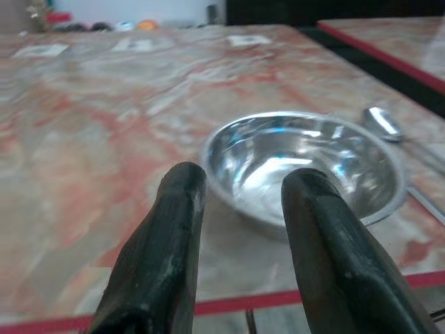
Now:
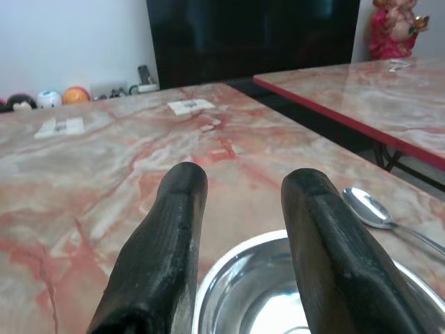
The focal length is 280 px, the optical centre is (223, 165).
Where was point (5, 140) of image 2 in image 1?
[89, 50]
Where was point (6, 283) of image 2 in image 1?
[88, 129]
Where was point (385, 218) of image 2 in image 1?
[395, 132]
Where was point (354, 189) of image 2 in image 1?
[373, 108]
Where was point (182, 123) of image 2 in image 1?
[237, 52]
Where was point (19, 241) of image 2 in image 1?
[97, 109]
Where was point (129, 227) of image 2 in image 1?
[176, 112]
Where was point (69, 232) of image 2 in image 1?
[132, 109]
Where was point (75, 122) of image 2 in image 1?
[145, 43]
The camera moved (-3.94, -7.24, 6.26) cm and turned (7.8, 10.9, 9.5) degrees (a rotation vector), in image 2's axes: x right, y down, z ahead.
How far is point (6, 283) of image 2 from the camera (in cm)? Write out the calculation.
Match in image 1: (88, 129)
Lens distortion: small
Without the rotation = (88, 129) rotated by (-7.8, -10.9, -9.5) degrees = (14, 195)
Disparity in y = 195 - 283 = -88 px
Pixels from centre = 195 - 165 = 30 px
Depth = (focal length * move down - pixels from centre * move ahead) / disparity = (280 * (-7.24) - 30 * 6.26) / (-88) = (-2027.2 - 187.8) / (-88) = -2215 / (-88) = 25.2 cm
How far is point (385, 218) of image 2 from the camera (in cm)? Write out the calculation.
Match in image 1: (395, 132)
Lens distortion: small
Without the rotation = (395, 132) rotated by (-7.8, -10.9, -9.5) degrees = (323, 150)
Disparity in y = 150 - 218 = -68 px
Pixels from centre = 150 - 165 = -15 px
Depth = (focal length * move down - pixels from centre * move ahead) / disparity = (280 * (-7.24) - (-15) * 6.26) / (-68) = (-2027.2 - (-93.9)) / (-68) = -1933.3 / (-68) = 28.4 cm
